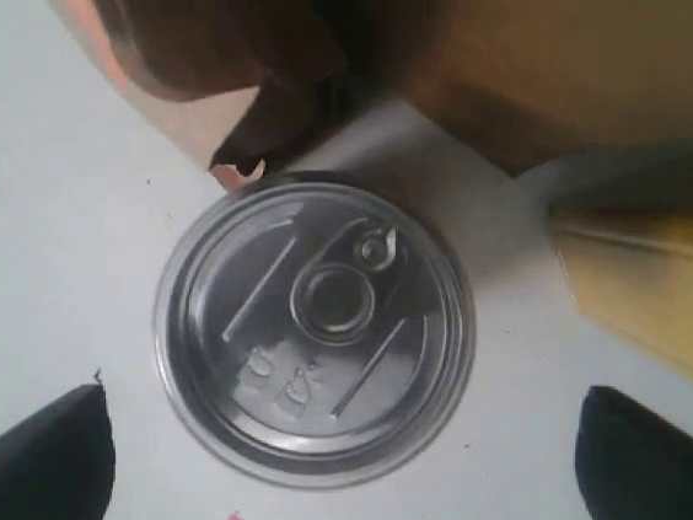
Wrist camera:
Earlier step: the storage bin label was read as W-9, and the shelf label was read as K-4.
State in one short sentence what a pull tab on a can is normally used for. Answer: It is normally used to pull the can open by hand.
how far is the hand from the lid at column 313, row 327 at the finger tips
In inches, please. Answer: 1.4 inches
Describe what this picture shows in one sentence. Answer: A round metallic can top with a pull tab sits on a pale surface, with brownish and yellowish objects near the top and right and dark gripper tips at the lower edges.
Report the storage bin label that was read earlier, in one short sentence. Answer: The storage bin label was read as W-9.
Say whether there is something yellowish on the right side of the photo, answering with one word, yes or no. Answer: Yes
